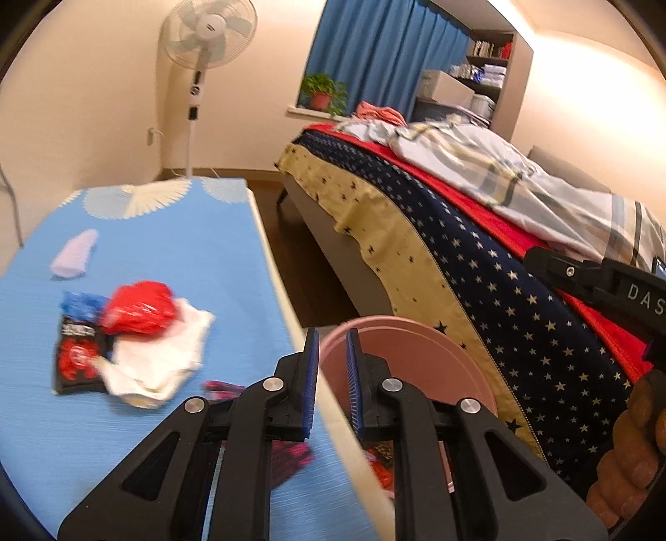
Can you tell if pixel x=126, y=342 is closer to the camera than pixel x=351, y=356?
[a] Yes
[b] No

b

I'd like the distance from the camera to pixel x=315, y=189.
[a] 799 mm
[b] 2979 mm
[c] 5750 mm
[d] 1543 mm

a

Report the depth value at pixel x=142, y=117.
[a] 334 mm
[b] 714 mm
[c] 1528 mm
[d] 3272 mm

b

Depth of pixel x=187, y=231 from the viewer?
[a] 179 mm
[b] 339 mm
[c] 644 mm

b

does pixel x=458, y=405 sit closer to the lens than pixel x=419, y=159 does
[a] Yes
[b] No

a

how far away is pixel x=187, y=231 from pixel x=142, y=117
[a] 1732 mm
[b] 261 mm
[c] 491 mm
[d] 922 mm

d

